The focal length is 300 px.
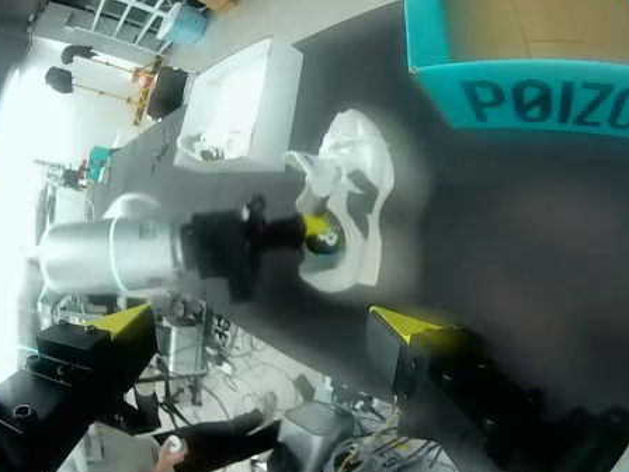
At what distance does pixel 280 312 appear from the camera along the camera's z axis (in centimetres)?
58.2

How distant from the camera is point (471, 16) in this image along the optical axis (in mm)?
334

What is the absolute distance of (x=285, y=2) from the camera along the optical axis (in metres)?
1.866

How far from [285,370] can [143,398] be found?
1358 mm

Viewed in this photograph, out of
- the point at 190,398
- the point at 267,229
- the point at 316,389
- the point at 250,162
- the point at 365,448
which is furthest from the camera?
the point at 190,398

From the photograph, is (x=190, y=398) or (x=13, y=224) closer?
(x=190, y=398)

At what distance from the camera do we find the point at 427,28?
0.986 feet

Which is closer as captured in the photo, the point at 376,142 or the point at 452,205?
the point at 452,205

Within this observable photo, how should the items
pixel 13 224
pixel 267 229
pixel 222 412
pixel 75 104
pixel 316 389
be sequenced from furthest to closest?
pixel 75 104 > pixel 13 224 > pixel 222 412 > pixel 316 389 > pixel 267 229

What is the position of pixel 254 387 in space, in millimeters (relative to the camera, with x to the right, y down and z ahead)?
(-345, 987, 1720)

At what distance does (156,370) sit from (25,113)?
4025mm

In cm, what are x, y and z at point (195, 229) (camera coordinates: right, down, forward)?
(-14.2, -0.6, 33.7)

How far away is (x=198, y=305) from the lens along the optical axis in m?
2.022

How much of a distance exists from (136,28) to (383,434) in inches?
225.93

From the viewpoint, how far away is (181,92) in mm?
1372

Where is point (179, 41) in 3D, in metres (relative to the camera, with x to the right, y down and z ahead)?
(-1.610, -2.407, 2.811)

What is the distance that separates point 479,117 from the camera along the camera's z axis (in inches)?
12.70

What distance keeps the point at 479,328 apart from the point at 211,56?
327.9 cm

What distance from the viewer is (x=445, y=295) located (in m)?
0.379

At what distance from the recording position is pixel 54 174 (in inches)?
46.03

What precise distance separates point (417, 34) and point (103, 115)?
4816mm

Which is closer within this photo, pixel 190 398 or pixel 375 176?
pixel 375 176

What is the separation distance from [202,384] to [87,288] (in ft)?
7.439
